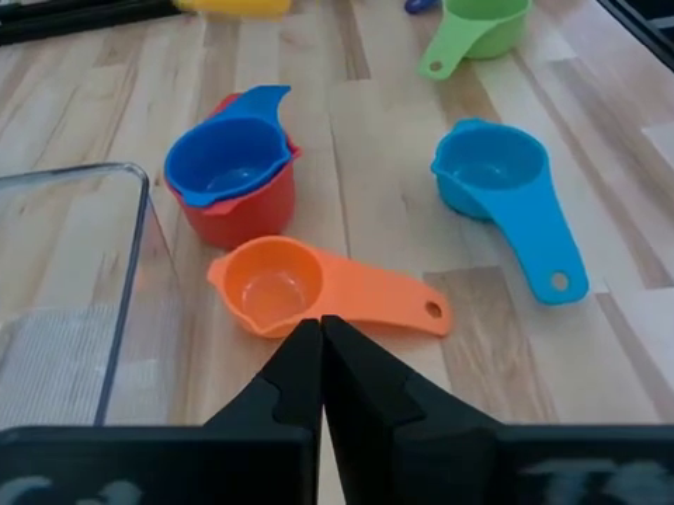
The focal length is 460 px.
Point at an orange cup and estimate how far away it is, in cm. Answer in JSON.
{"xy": [285, 282], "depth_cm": 28.0}
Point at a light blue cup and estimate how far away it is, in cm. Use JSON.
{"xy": [490, 162], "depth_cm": 30.7}
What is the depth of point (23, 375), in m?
0.275
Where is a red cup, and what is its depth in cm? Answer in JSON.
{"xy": [245, 218], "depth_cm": 28.2}
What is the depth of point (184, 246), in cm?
32.2
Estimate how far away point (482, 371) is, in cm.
23.4
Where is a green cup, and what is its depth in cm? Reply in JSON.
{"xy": [482, 27], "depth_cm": 37.4}
